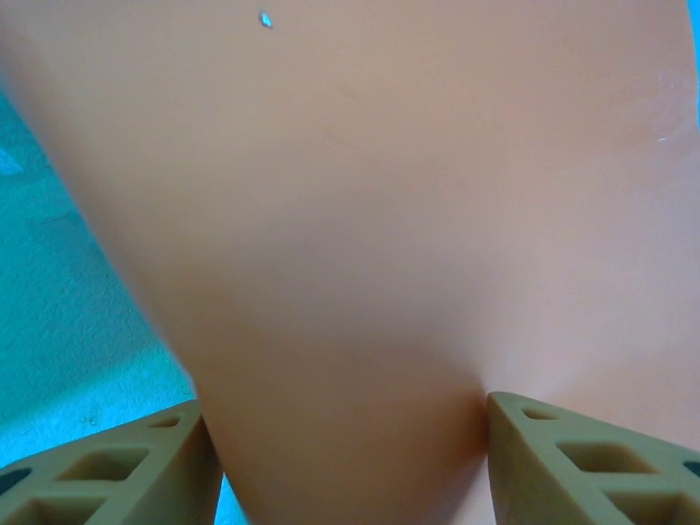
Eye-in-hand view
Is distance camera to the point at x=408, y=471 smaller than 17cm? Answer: Yes.
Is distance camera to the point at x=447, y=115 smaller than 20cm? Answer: Yes.
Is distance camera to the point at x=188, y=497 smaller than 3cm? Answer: No.
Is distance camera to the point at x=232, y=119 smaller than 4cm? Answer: No.
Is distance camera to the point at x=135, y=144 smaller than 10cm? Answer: Yes.
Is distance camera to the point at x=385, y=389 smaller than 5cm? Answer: No.
